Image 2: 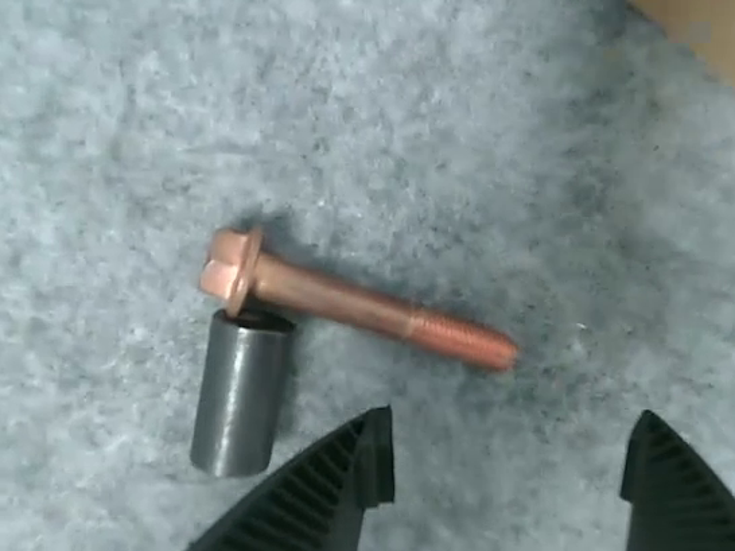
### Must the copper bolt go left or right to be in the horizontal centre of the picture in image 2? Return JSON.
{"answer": "right"}

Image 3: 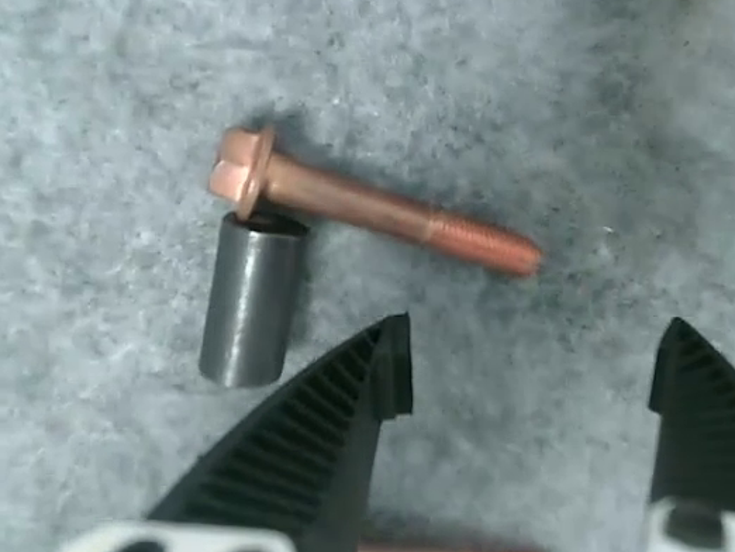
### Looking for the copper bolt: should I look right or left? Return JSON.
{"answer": "left"}

